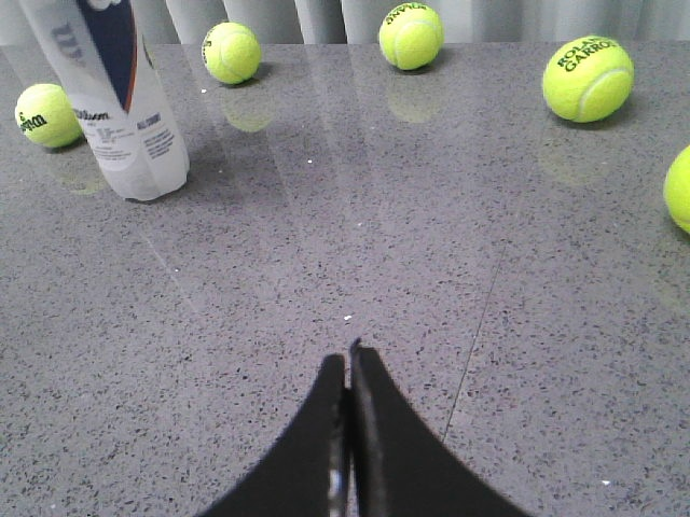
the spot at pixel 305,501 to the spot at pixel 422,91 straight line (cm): 51.4
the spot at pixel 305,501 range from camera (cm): 6.4
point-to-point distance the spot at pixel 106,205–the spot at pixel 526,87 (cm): 40.1
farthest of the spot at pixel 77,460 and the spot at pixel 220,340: spot at pixel 220,340
